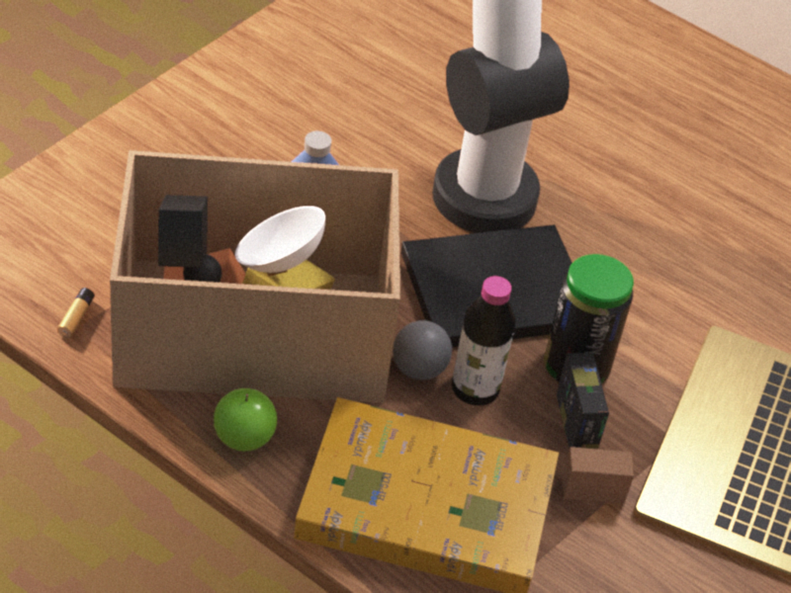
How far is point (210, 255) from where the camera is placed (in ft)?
6.095

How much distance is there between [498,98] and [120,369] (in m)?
0.527

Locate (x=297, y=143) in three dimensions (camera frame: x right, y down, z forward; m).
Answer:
(-0.126, -0.196, 2.168)

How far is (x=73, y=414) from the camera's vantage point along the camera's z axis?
2.609m

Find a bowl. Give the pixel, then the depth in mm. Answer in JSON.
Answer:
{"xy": [282, 240], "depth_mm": 1870}

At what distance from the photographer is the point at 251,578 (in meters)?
2.438

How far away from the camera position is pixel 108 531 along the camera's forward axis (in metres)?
2.468

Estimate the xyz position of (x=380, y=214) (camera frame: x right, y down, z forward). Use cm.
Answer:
(-1.8, -9.4, 194.2)

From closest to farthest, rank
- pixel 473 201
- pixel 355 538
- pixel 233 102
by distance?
pixel 355 538, pixel 473 201, pixel 233 102

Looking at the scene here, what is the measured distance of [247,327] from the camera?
179.3 centimetres

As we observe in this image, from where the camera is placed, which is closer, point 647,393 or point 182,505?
point 647,393

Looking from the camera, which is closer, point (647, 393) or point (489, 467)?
point (489, 467)

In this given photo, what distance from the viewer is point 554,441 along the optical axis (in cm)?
187.3

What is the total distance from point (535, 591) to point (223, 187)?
1.871 ft

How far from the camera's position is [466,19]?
7.828 ft

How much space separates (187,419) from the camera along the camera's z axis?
1.840 m

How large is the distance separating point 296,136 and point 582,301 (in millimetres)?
523

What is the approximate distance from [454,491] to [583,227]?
19.14 inches
